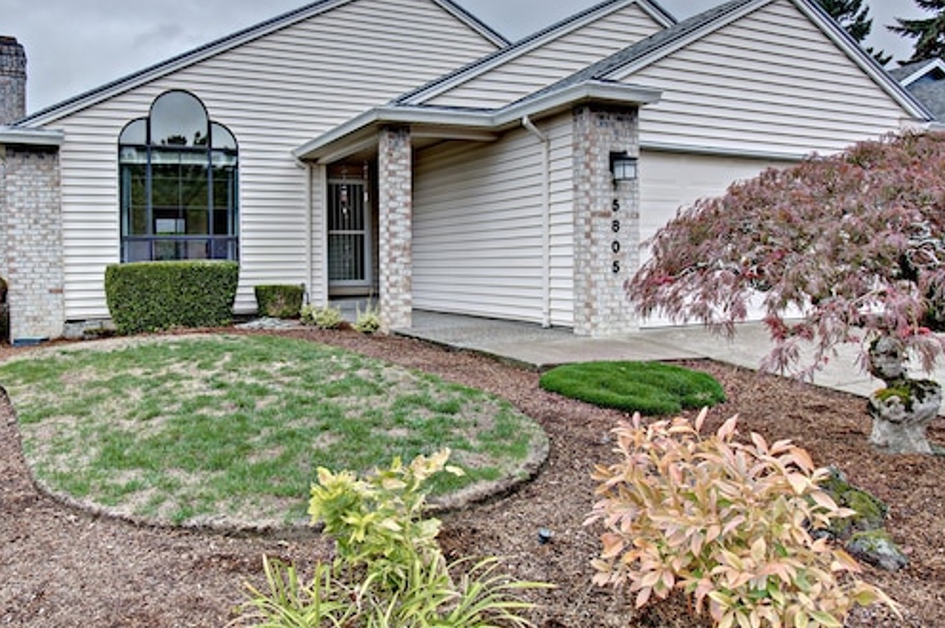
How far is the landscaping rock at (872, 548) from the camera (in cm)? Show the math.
Edges: (850, 535), (906, 563)
Physical size ~ 25.9 cm
Size in pixels = sqrt((906 - 850)**2 + (563 - 535)**2) = 63 px
Focal length ~ 680 px
Distance from the camera = focal length * physical size / size in pixels = 680 * 25.9 / 63 = 279.6 cm
